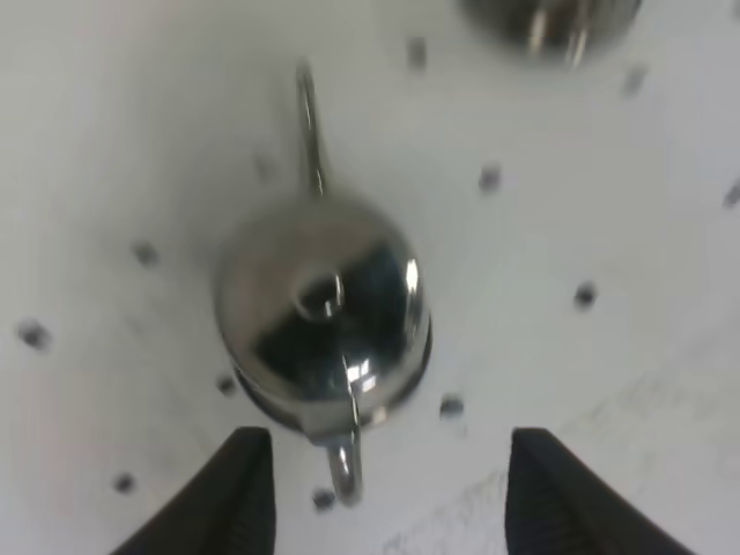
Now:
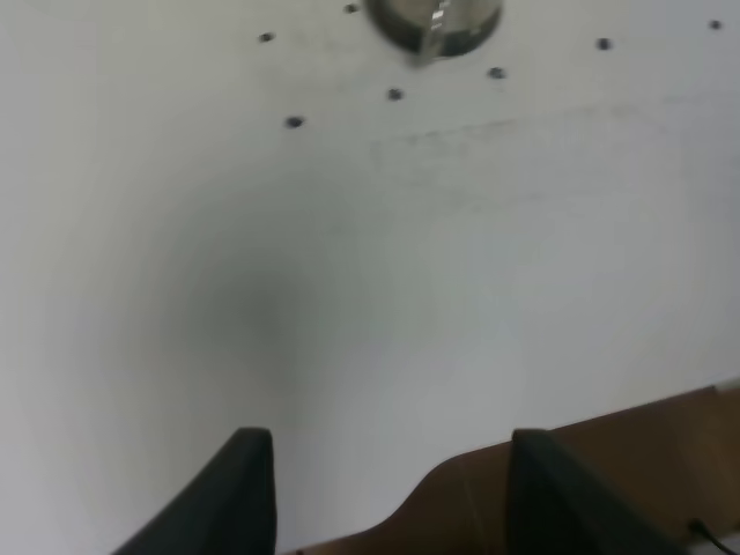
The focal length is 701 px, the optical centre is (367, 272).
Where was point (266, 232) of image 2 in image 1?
out of view
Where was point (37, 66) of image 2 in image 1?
out of view
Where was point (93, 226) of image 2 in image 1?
out of view
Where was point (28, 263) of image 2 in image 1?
out of view
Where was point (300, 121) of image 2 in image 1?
out of view
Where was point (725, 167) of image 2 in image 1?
out of view
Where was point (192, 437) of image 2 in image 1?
out of view
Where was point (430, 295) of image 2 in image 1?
out of view
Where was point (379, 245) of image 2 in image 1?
out of view
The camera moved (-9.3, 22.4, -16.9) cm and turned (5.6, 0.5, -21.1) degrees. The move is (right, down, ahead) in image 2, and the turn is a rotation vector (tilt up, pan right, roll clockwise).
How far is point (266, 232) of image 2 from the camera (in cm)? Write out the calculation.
Match in image 1: out of view, so can't triangulate
Estimated depth: about 41.9 cm
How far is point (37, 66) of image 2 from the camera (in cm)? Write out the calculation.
Match in image 1: out of view, so can't triangulate
Estimated depth: about 43.8 cm
